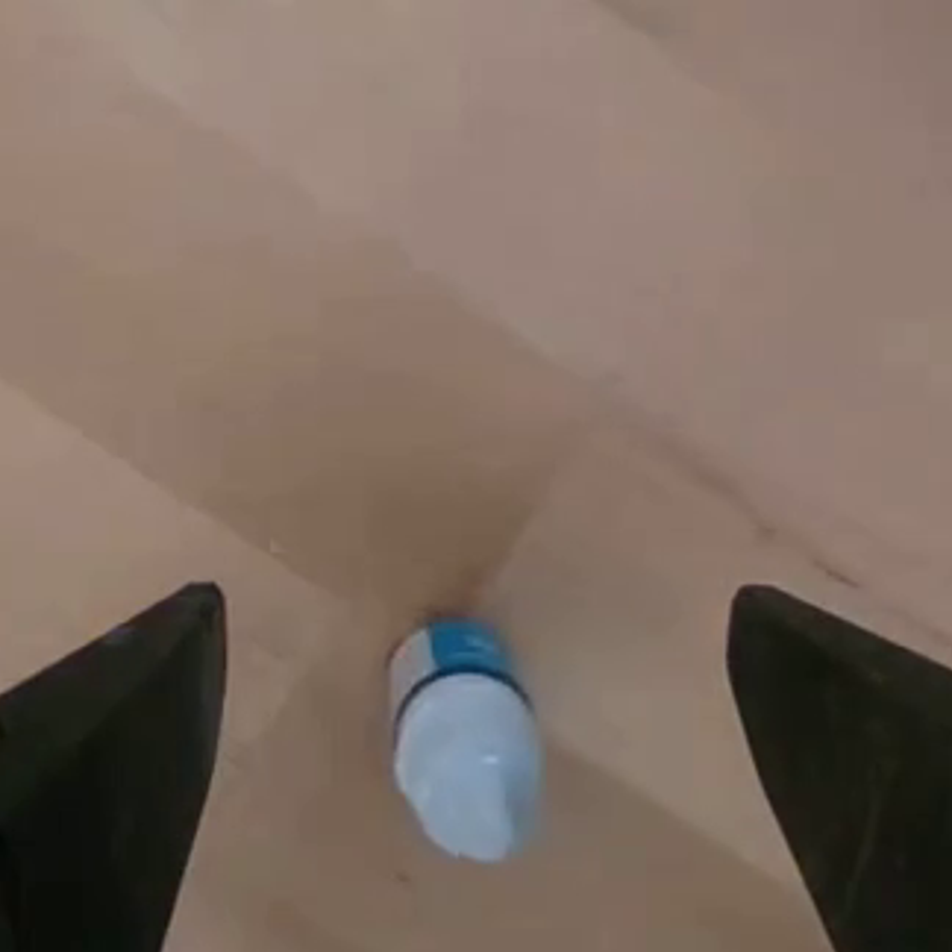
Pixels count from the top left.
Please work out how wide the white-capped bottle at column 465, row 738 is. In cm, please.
1.7 centimeters.

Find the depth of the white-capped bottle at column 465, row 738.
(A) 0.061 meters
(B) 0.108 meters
(B) 0.108 meters

